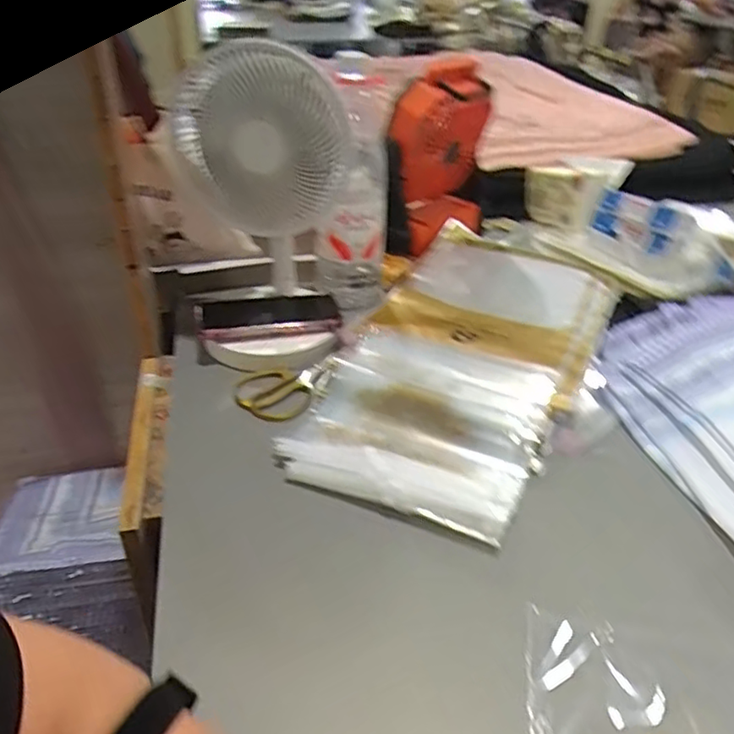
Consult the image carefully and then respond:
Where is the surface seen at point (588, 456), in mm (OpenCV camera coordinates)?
(212, 85, 606)

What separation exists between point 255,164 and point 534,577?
0.502m

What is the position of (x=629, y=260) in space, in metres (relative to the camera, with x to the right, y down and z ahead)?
(0.393, -0.159, 0.947)

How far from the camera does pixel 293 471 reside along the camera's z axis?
585mm

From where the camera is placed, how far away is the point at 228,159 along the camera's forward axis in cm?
67.3

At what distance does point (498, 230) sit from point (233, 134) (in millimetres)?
558

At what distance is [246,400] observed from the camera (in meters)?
0.674

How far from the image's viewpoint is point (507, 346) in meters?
0.734

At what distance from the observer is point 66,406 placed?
0.822 m

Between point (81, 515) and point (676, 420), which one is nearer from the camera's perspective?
point (676, 420)

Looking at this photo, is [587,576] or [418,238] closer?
[587,576]

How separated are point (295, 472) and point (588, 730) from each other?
1.003ft

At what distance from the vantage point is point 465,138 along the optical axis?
942mm

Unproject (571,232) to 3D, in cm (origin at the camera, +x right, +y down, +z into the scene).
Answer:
(34.4, -22.7, 106.6)

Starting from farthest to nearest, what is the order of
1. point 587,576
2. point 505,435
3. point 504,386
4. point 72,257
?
point 72,257
point 504,386
point 505,435
point 587,576

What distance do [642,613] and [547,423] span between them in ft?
0.669

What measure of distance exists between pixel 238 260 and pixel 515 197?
515mm

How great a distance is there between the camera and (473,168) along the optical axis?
1.031 meters

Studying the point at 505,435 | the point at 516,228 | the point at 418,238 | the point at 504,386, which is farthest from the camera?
the point at 516,228

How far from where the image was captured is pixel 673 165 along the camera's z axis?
1205mm

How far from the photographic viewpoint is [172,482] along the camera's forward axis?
0.611 m

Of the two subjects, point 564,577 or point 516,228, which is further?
point 516,228

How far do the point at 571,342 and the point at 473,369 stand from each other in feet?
0.454
